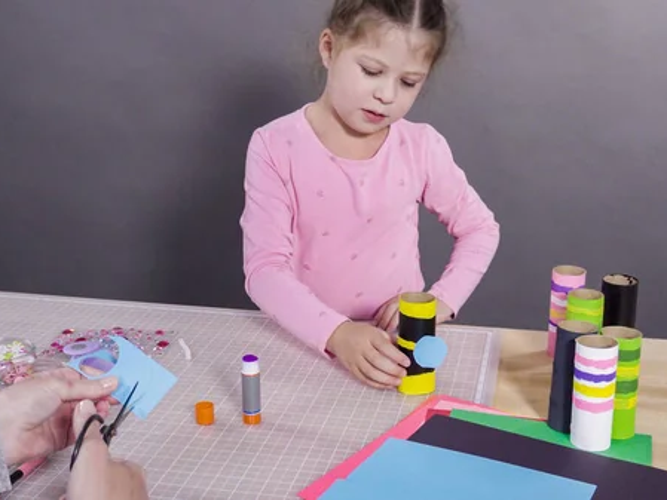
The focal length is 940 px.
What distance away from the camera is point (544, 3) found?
2385 millimetres

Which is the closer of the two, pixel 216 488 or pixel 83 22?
pixel 216 488

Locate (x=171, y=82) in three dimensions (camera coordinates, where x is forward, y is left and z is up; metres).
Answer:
(2.64, 0.45, 0.47)

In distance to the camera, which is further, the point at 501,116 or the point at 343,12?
the point at 501,116

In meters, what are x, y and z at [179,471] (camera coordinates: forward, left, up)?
(1.10, 0.18, -0.26)

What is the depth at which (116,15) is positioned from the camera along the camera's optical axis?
8.63 ft

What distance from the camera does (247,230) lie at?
1.60 metres

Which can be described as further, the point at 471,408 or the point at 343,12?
the point at 343,12

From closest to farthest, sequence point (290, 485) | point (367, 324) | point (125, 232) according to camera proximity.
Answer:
point (290, 485) → point (367, 324) → point (125, 232)

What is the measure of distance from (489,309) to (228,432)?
1547 mm

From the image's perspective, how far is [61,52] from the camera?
2693mm

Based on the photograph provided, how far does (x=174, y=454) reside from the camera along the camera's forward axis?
1135 mm

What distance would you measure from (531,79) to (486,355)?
122cm

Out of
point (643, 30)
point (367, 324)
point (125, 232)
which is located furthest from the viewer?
point (125, 232)

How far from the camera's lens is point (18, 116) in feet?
9.11

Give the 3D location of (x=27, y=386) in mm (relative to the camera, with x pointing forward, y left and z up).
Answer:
(1060, 340, -152)

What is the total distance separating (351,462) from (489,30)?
1.60 metres

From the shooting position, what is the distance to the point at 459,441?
113cm

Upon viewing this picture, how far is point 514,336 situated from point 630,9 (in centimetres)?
122

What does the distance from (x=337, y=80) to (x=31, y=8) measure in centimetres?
146

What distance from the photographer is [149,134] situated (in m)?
2.69

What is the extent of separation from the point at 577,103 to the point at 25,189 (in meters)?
1.61

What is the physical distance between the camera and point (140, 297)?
2.82 meters
